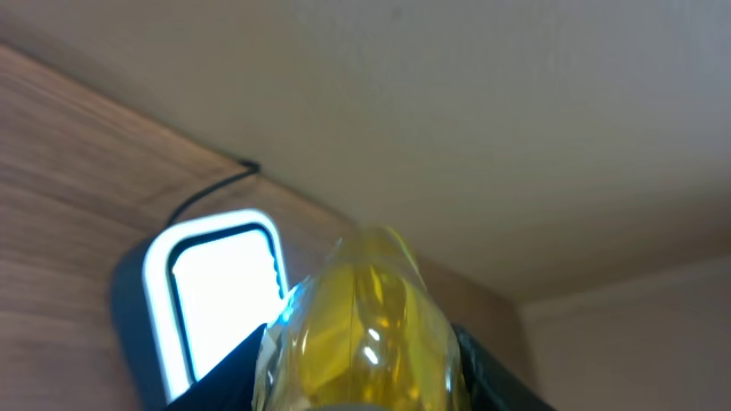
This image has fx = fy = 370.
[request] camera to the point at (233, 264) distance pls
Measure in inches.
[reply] 8.4 in
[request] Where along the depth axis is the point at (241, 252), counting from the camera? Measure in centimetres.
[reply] 21.9 cm
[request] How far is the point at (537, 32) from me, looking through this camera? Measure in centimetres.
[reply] 25.4 cm
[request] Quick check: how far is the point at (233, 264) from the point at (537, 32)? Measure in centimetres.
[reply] 25.2 cm
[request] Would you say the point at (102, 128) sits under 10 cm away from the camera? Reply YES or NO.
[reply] NO
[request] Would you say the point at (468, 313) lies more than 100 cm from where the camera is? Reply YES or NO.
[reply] NO
